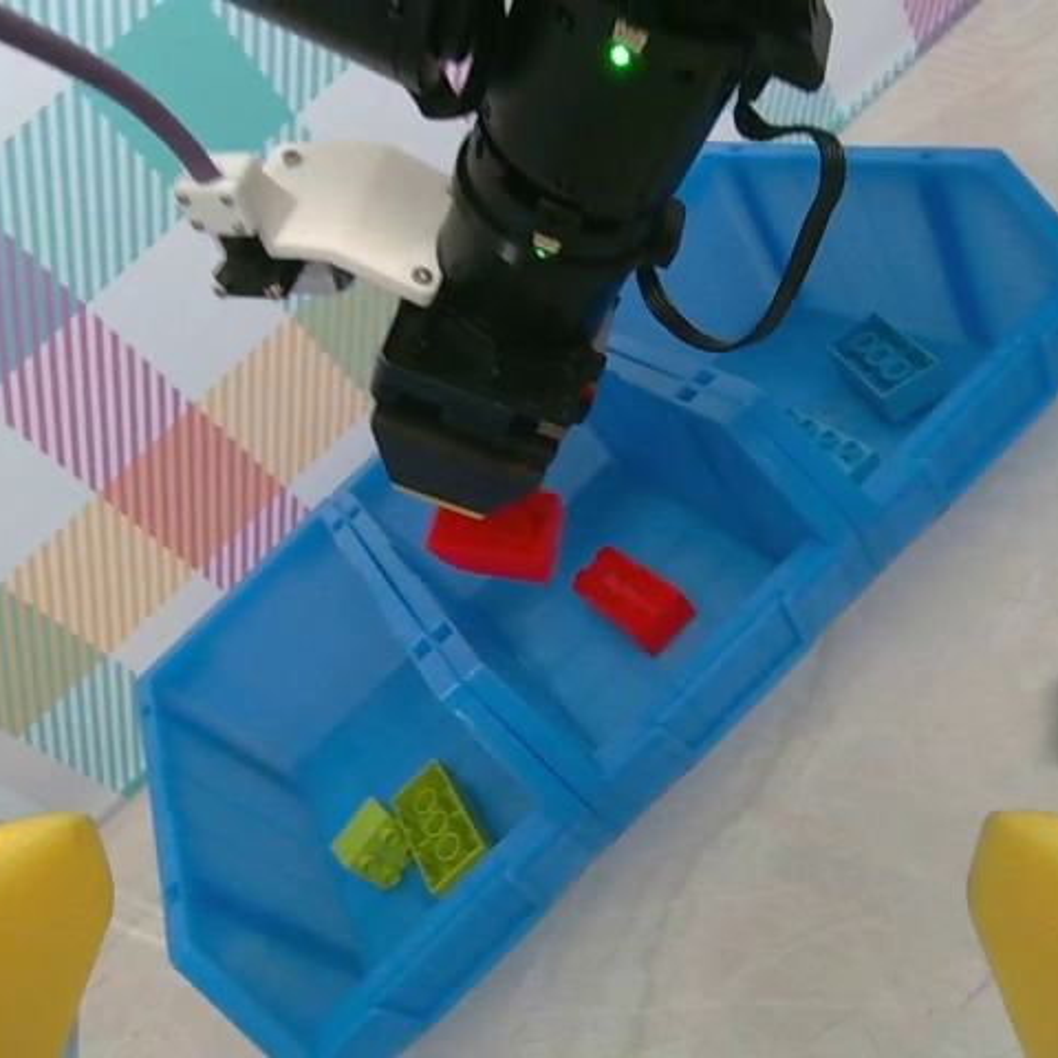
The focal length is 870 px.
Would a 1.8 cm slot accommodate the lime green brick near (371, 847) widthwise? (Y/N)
N

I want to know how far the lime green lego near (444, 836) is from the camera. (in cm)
Approx. 40.0 cm

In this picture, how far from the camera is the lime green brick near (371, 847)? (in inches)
Approx. 16.4 in

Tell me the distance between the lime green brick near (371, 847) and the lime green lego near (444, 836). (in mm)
Approx. 41 mm

